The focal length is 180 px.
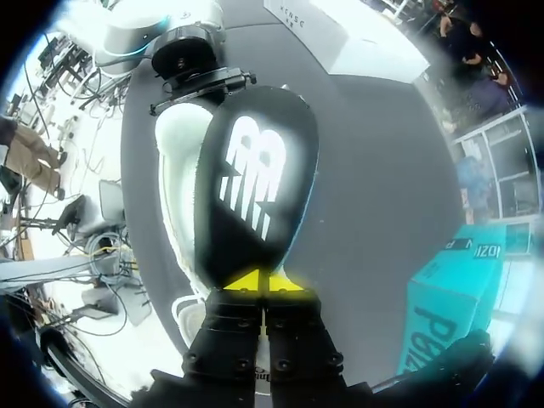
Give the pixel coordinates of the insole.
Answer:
[255,178]

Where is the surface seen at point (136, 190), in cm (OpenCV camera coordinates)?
(-18.6, -2.2, 20.7)

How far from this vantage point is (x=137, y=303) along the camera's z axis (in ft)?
2.068

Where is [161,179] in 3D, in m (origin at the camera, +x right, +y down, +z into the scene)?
(-0.091, -0.023, 0.136)

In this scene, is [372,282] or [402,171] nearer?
[372,282]

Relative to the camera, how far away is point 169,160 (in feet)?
0.439

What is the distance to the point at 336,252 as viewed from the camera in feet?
0.714

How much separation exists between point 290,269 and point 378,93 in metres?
0.361

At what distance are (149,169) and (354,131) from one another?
0.311 metres

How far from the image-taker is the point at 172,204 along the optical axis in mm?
144

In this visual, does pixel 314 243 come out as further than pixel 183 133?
Yes

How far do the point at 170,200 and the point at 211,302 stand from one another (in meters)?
0.102

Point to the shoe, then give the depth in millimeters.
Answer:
(174, 178), 146 millimeters

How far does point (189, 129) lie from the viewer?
12.3 cm

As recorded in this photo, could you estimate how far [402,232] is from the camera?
8.98 inches

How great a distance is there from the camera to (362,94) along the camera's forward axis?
24.8cm

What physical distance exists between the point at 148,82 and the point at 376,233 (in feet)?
1.565

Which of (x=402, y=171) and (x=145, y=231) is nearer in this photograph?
(x=145, y=231)

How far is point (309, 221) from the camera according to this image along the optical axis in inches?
8.63
